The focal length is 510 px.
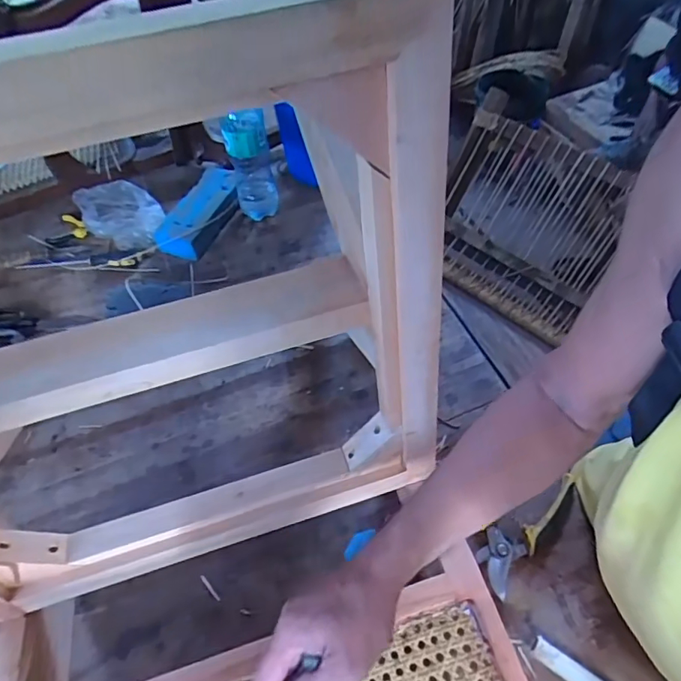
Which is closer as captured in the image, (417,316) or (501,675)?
(417,316)

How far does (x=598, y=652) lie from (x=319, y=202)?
884 millimetres

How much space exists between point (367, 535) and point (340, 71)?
522mm

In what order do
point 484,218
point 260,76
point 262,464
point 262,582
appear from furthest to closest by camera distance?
1. point 484,218
2. point 262,464
3. point 262,582
4. point 260,76

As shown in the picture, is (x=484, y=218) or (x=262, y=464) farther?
(x=484, y=218)

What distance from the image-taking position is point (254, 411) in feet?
2.564

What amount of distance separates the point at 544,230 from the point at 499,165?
1.199 ft

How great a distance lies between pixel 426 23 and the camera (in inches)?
10.38

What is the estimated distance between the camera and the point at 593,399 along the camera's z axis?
1.356ft

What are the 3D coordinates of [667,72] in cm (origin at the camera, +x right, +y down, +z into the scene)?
(91.9, -75.4, 142.2)

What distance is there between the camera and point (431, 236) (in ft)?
1.190

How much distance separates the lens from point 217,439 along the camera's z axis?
0.757 metres

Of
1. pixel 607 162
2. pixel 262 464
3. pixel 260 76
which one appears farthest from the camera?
pixel 607 162

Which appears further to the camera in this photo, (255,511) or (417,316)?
(255,511)

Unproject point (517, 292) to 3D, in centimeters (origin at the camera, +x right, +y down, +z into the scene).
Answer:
(68.3, -18.6, 194.6)

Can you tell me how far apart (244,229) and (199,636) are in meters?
0.740

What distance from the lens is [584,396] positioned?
1.348 ft

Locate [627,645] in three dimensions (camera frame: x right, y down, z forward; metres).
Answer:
(0.324, 0.344, 0.571)

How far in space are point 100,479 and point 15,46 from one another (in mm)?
603

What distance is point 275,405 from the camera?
0.787 m

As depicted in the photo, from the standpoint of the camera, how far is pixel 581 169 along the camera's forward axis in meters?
1.859

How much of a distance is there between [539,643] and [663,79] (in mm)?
1558

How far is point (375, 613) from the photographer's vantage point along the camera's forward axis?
384 millimetres
